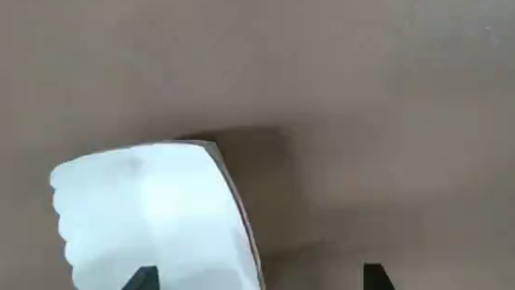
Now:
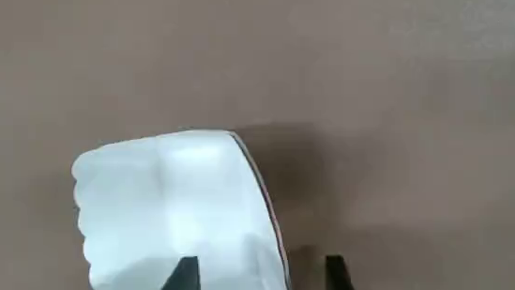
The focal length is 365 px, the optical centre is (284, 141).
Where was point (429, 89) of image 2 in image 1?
[390, 96]
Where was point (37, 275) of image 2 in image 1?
[19, 274]
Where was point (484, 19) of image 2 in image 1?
[440, 30]
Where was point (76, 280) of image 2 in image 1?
[59, 277]
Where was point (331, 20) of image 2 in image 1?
[298, 29]
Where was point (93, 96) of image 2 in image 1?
[66, 101]
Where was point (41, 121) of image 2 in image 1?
[14, 125]
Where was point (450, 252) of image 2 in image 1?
[409, 244]
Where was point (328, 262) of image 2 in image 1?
on the gripper
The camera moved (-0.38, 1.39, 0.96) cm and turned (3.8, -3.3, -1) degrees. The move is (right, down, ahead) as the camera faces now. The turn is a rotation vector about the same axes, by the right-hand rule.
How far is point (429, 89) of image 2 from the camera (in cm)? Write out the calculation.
Match in image 1: (390, 96)
Lens distortion: small
Corrected for the turn = (390, 96) rotated by (-3.8, 3.3, 1) degrees = (413, 122)
Disparity in y = 122 − 89 = 33 px
Pixels from centre = 122 − 141 = -19 px
Depth = (focal length × move down − pixels from centre × move ahead) ÷ disparity = (365 × 1.39 − (-19) × 0.96) ÷ 33 = (507.35 − (-18.24)) ÷ 33 = 525.59 ÷ 33 = 15.9 cm
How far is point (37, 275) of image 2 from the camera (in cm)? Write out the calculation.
Match in image 1: (19, 274)
Lens distortion: small
Corrected for the turn = (19, 274) rotated by (-3.8, 3.3, 1) degrees = (41, 292)
Disparity in y = 292 − 275 = 17 px
Pixels from centre = 292 − 141 = 151 px
Depth = (focal length × move down − pixels from centre × move ahead) ÷ disparity = (365 × 1.39 − 151 × 0.96) ÷ 17 = (507.35 − 144.96) ÷ 17 = 362.39 ÷ 17 = 21.3 cm
